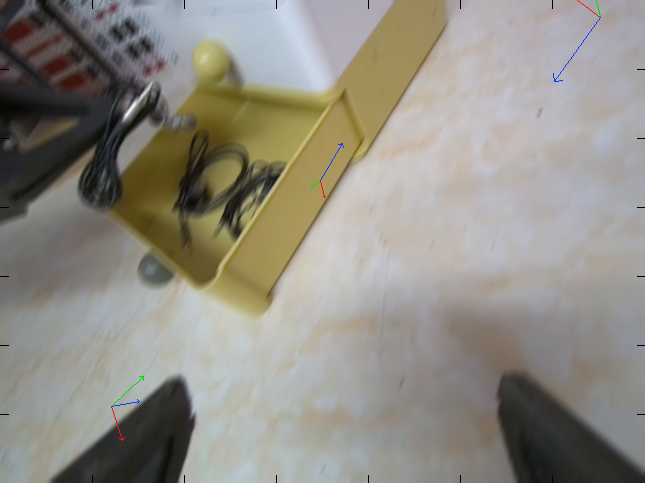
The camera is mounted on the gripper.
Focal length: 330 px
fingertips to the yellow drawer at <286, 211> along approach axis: 0.158 m.
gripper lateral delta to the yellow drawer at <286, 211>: Left by 0.044 m.
